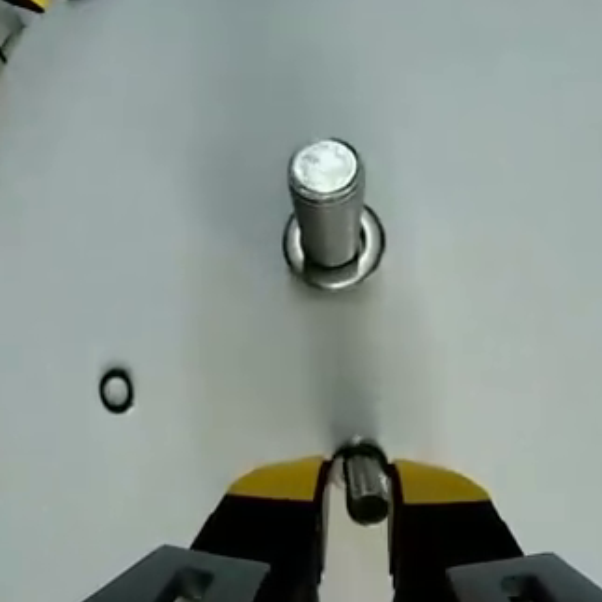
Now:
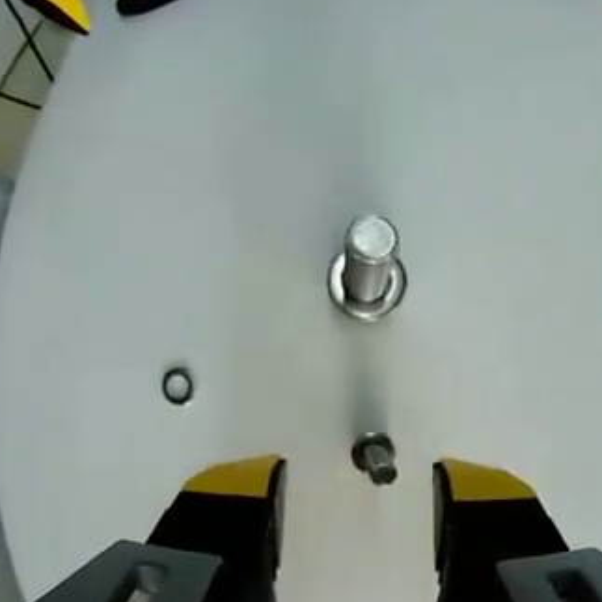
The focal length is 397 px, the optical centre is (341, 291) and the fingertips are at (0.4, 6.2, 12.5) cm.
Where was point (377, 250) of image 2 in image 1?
[330, 181]
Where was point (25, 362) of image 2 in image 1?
out of view
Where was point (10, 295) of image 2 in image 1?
out of view
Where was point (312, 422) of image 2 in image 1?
[278, 422]
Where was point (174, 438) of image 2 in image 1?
[115, 450]
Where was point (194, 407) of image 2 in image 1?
[135, 414]
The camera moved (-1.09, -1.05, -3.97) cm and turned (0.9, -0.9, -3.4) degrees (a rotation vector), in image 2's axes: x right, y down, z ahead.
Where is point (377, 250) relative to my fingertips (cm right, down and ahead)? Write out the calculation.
Match in image 1: (330, 181)
Lens distortion: small
Without the rotation = (330, 181) rotated by (-0.9, 0.9, 3.4) degrees = (343, 187)
Disparity in y = 187 - 250 = -63 px
Pixels from centre = 187 - 291 = -104 px
Depth = (focal length * move down - pixels from centre * move ahead) / disparity = (397 * (-1.05) - (-104) * (-3.97)) / (-63) = (-416.85 - 412.88) / (-63) = -829.73 / (-63) = 13.2 cm
Right of the camera = (x - centre x) * depth / focal length = (377 - 341) * 13.2 / 397 = 1.2 cm
Down from the camera = (y - centre y) * depth / focal length = (250 - 291) * 13.2 / 397 = -1.4 cm
From the fingertips = (right, down, depth) - fingertips = (1.2, -1.4, 13.2) - (0.4, 6.2, 12.5) = (0.8, -7.6, 0.7) cm
Between the fingers? no
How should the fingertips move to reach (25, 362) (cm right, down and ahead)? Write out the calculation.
Match in image 1: out of view, so can't triangulate
Depth: about 18.7 cm
Right of the camera: about -19.8 cm
Down from the camera: about 4.4 cm
From the fingertips = (right, down, depth) - fingertips = (-19.8, 4.4, 18.7) - (0.4, 6.2, 12.5) = (-20.2, -1.8, 6.2) cm
Between the fingers? no
